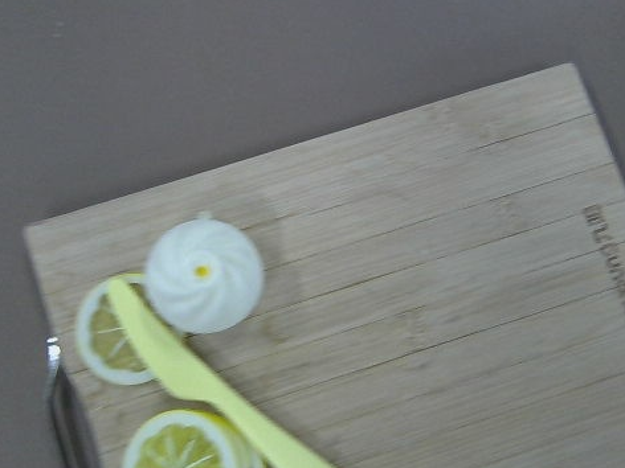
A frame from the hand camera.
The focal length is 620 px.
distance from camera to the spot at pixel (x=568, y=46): 368 millimetres
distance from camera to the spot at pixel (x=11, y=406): 342 millimetres
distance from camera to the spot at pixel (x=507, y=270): 339 millimetres
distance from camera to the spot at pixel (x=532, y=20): 370 millimetres
